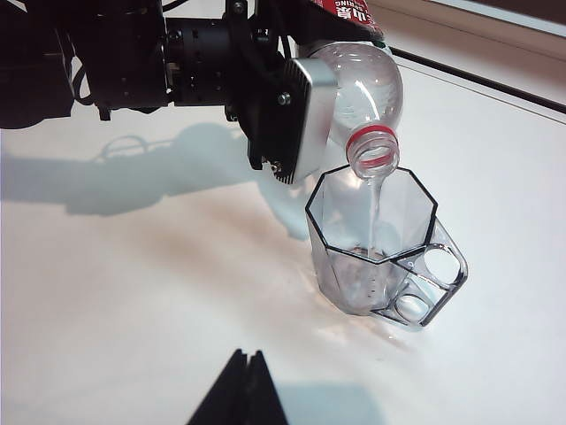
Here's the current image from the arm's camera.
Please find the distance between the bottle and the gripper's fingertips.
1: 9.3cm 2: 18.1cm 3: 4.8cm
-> 2
